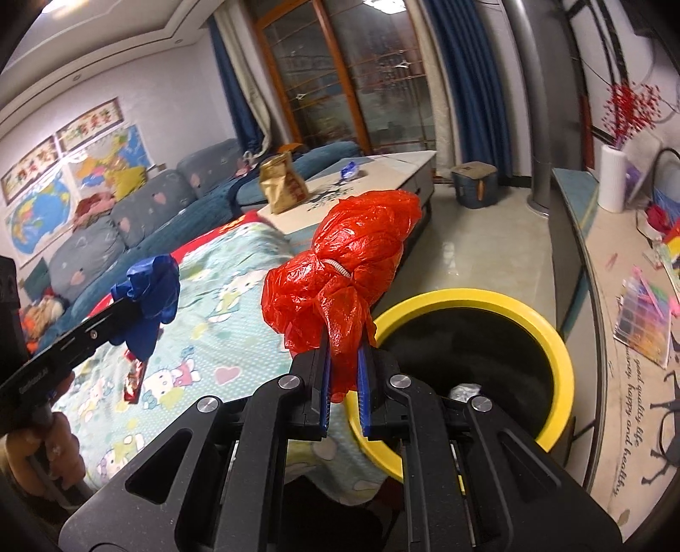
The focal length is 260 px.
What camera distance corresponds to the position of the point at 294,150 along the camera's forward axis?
234.0 centimetres

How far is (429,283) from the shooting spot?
1112mm

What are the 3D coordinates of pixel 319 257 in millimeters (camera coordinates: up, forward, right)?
(7, 129, -10)

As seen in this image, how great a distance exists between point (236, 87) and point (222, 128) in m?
0.909

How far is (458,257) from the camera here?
3.910 ft

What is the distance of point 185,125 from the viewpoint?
2517 mm

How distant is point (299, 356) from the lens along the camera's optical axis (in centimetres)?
9.2

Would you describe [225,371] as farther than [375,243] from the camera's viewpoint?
Yes

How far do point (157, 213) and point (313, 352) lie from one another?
2.853m

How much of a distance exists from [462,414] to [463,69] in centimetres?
191.9

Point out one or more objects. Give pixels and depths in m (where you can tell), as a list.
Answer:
- low TV shelf [616,297]
- yellow-rimmed trash bin [553,337]: 0.230 m
- blue bag [148,297]: 0.123 m
- blue sofa [140,221]: 2.035 m
- crumpled red plastic bag [340,271]: 0.121 m

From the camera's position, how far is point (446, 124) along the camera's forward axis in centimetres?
152.6

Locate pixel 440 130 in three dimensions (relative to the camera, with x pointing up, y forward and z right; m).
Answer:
(0.998, 1.584, 0.721)

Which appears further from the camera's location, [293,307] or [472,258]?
[472,258]

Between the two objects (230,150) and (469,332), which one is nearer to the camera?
(469,332)

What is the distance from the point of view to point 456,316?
1.125 feet

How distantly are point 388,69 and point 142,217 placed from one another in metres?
2.708

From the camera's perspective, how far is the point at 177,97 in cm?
230.4
